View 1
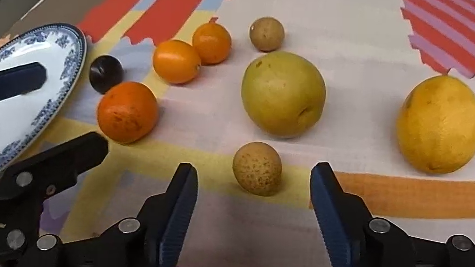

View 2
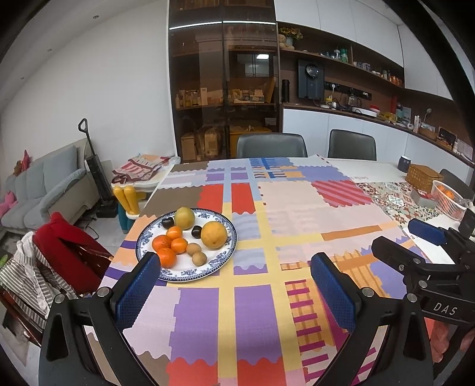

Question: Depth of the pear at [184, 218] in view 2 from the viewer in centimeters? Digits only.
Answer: 39.8

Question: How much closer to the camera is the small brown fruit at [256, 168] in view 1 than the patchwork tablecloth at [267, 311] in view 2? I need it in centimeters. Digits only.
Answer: 9.9

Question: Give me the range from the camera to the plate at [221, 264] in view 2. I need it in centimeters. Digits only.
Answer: 31.4

